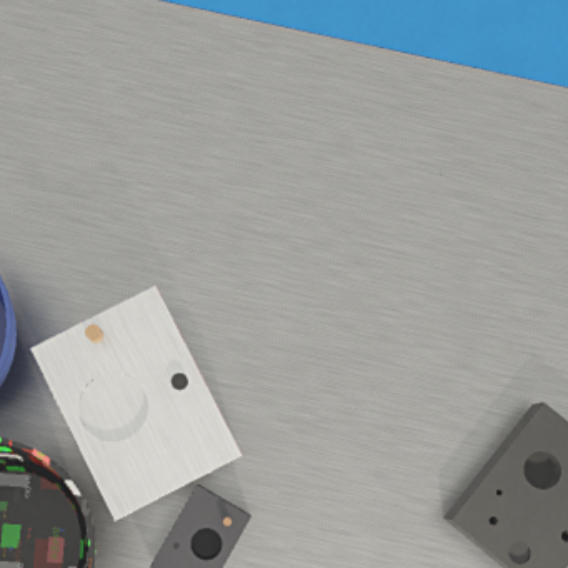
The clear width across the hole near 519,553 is 2 cm.
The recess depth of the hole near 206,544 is 4 cm.
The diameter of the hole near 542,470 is 3 cm.
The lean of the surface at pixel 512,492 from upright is 90 degrees.
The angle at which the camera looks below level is 79 degrees.
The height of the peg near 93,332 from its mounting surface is 2 cm.
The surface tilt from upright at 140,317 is 90 degrees.
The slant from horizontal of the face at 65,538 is 0 degrees.
